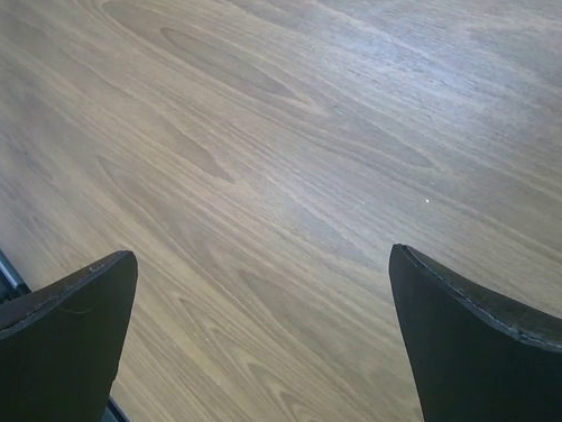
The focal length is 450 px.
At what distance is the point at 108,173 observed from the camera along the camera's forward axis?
0.449m

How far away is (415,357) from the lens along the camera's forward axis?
0.127m

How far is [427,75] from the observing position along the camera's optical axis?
24.7 cm

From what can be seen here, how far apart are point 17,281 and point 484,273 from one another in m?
0.611

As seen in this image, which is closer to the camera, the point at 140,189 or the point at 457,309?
the point at 457,309

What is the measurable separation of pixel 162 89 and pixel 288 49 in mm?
138

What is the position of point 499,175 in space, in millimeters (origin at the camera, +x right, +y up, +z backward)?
(115, 19, -232)

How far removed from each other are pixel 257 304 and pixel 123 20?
28.6cm

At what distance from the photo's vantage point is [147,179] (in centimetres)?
41.1

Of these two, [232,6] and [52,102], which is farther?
[52,102]

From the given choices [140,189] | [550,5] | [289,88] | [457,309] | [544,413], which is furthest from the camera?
[140,189]

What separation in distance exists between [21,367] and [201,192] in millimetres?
289

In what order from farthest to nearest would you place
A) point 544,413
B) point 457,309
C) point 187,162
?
1. point 187,162
2. point 457,309
3. point 544,413

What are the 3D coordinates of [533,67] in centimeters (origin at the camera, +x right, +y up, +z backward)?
(12.5, 7.1, -21.6)

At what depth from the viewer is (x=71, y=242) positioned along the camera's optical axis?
1.684ft

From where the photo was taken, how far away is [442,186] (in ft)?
0.822

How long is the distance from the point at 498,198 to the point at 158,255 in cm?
29.6

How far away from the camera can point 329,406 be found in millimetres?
318

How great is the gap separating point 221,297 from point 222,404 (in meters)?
0.097

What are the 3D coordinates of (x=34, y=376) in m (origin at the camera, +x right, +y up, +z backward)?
(-0.049, -0.033, -0.088)

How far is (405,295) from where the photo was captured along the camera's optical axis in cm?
13.6

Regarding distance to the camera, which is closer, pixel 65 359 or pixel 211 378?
pixel 65 359

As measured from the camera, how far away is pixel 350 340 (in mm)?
301
